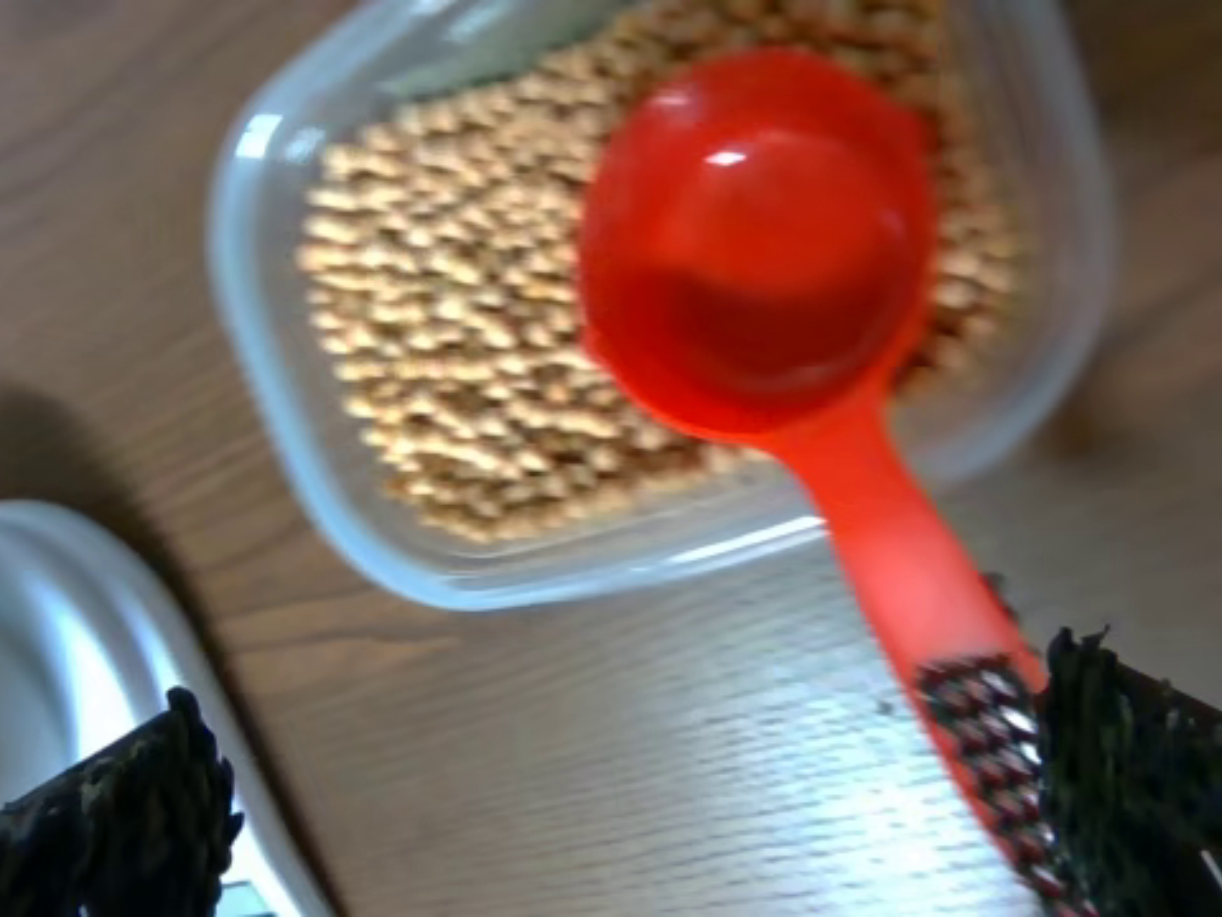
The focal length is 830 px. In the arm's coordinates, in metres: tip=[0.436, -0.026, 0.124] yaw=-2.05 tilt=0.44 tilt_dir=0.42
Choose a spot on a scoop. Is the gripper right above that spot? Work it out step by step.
Scoop: at (759, 220)
Where the gripper would land: (731, 582)
Offset right in the image ≈ 0.003 m
Offset up in the image ≈ 0.069 m
Image right, in the arm's axes = (cos(yaw), sin(yaw)) = (cos(-2.05), sin(-2.05)) = (-0.461, -0.887)
Image up, in the arm's axes = (-sin(yaw), cos(yaw)) = (0.887, -0.461)
Move = offset right · image right + offset up · image up = 0.003 · (-0.461, -0.887) + 0.069 · (0.887, -0.461) = (0.060, -0.034) m
New position = tip + move = (0.436, -0.026) + (0.060, -0.034) = (0.496, -0.060) m
Distance to move = √(0.060² + (-0.034)²) = 0.069 m
Lined up (within 0.02 m)? 0.069 ≥ 0.02, so no
